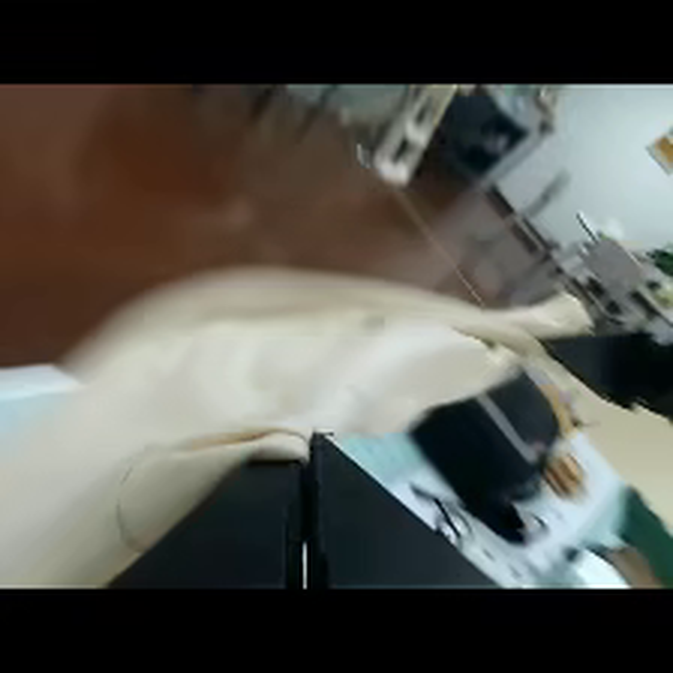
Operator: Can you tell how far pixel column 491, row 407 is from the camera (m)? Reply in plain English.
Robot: That's 1.24 m.
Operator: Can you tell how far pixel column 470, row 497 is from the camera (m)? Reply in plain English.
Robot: That's 1.26 m.
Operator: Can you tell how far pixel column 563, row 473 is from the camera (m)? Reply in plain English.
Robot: That's 1.60 m.
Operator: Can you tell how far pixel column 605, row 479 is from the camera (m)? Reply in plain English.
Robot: That's 1.78 m.
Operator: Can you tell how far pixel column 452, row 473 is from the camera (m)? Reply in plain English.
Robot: That's 1.26 m.
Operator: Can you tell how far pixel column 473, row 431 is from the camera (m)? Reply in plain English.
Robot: That's 1.23 m.
